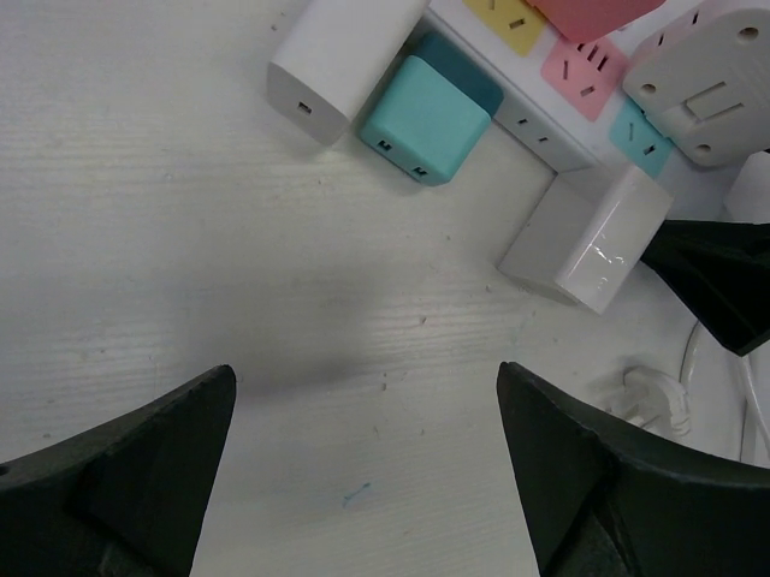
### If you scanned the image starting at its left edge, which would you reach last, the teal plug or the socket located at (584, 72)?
The socket.

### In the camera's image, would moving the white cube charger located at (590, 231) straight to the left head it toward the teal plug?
Yes.

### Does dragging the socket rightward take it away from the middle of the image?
Yes.

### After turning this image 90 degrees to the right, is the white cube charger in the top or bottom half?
Bottom.

